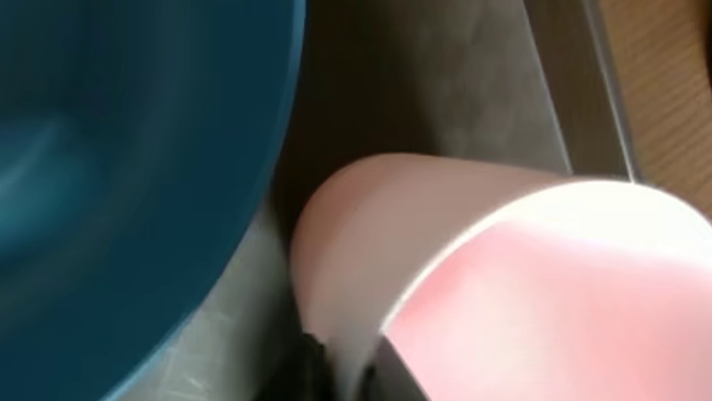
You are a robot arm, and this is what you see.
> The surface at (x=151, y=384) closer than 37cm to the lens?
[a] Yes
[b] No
[a]
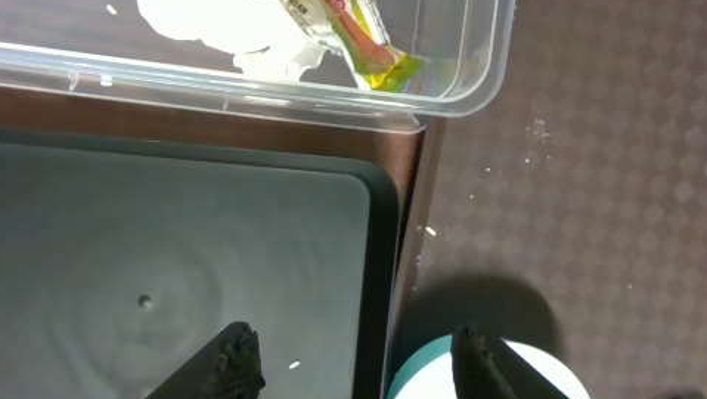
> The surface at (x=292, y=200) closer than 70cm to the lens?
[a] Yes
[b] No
[a]
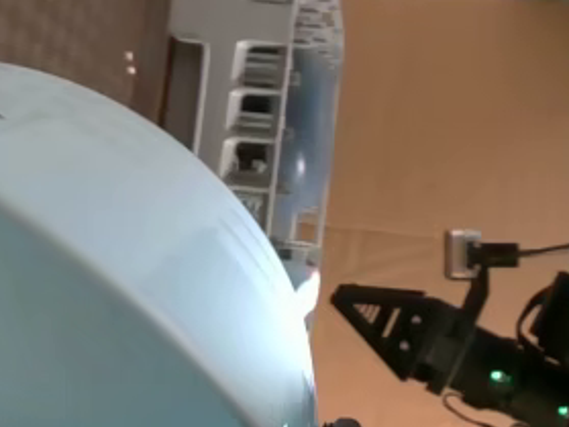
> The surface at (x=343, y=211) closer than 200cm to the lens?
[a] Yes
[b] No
[a]
